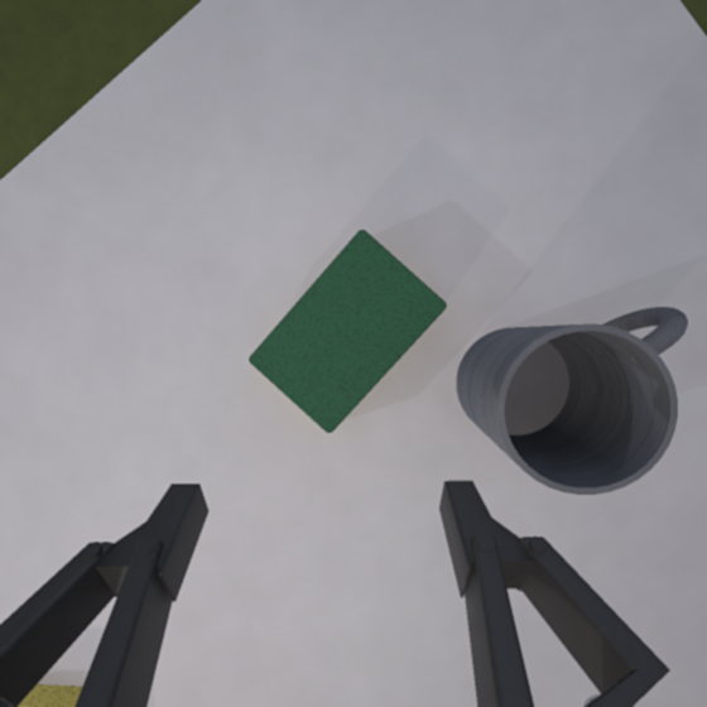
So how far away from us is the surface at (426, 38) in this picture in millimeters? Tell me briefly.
About 233 mm.

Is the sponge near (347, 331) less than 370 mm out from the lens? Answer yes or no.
yes

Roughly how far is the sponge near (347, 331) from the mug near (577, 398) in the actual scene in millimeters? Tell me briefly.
About 148 mm.

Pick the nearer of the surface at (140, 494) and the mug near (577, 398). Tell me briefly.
The mug near (577, 398) sits closer.

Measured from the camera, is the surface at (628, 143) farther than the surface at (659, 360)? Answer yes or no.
yes

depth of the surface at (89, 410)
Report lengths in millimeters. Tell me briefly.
264 mm or so.

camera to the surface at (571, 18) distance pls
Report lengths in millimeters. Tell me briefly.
Looks like 226 mm.

